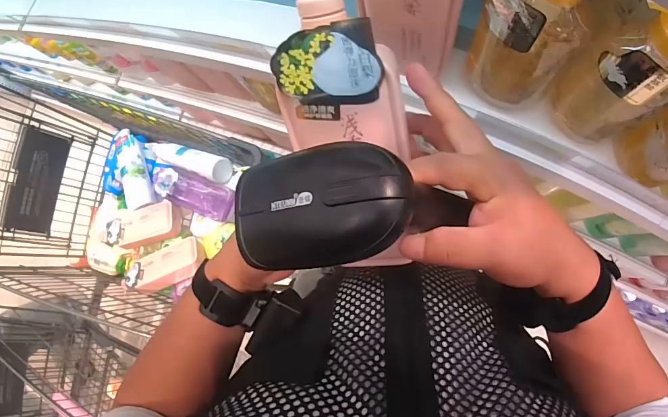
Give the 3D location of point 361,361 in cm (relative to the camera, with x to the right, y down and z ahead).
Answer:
(2.0, 10.3, 26.6)

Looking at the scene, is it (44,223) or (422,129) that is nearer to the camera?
(422,129)

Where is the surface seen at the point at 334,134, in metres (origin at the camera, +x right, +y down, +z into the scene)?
(0.001, -0.049, 0.273)

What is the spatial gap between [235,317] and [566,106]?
1.177ft

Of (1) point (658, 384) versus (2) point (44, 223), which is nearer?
(1) point (658, 384)

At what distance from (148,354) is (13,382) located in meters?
0.896

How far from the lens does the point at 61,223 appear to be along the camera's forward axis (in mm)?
918

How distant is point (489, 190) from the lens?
0.237 metres

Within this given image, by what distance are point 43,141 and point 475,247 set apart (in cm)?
100.1

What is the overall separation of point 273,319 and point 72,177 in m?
0.875

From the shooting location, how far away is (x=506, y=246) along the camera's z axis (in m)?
0.226

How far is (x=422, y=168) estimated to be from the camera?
24.0 centimetres

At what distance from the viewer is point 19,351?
855mm

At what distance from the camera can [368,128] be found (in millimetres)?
268

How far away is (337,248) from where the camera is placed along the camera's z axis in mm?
212

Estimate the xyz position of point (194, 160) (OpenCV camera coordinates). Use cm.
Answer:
(-30.1, -10.6, 86.0)

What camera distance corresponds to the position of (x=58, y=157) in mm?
864

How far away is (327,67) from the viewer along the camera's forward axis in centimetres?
24.6

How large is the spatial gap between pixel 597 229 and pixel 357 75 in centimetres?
54.7

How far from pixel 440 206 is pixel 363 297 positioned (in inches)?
4.80
